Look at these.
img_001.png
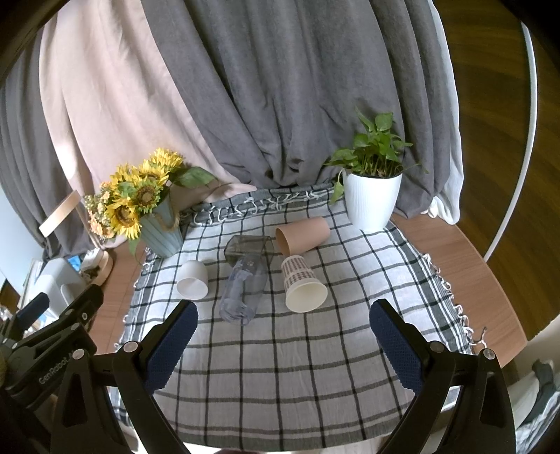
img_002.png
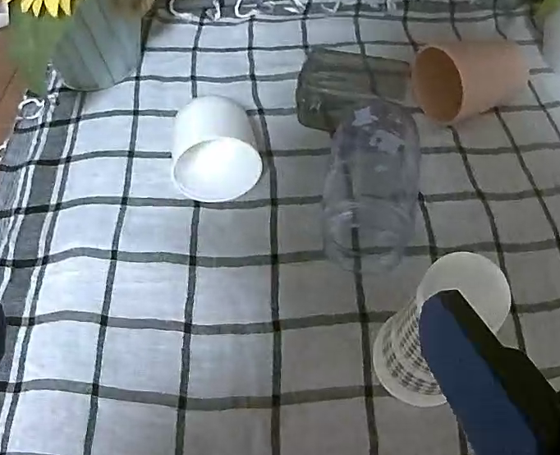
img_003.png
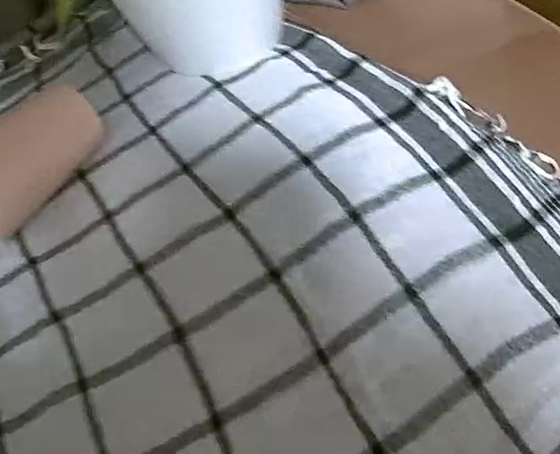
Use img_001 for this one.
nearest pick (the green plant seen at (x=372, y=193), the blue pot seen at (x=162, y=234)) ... green plant
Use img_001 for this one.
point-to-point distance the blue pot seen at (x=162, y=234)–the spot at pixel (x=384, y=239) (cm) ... 55
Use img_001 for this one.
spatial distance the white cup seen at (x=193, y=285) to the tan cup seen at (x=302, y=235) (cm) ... 25
